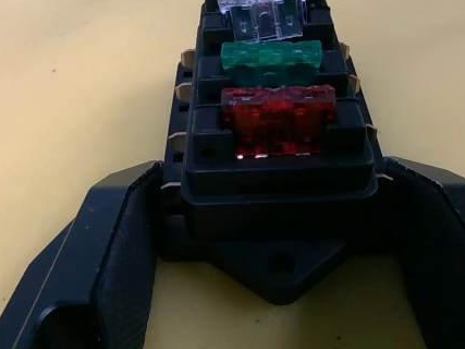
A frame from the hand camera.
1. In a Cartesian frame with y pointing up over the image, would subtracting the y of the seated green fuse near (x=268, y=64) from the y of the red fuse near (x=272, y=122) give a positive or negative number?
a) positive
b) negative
b
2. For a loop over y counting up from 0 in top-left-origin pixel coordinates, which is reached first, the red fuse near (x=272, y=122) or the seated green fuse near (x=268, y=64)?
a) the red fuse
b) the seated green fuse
b
